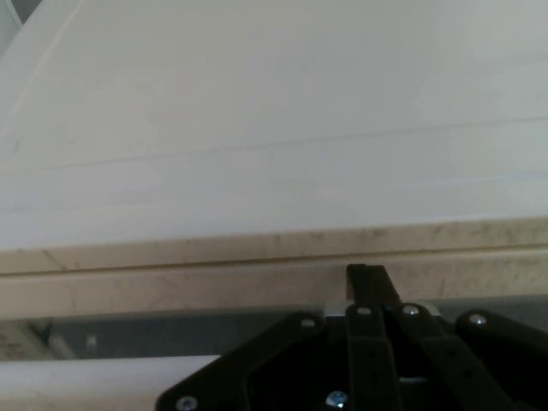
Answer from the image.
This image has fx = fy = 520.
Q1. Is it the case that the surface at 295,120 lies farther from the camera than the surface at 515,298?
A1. Yep

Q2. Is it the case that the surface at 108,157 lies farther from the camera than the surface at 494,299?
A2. Yep

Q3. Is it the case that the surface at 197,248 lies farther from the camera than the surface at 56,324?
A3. Nope

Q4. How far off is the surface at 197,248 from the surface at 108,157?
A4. ~7.7 cm

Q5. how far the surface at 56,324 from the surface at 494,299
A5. ~20.7 cm

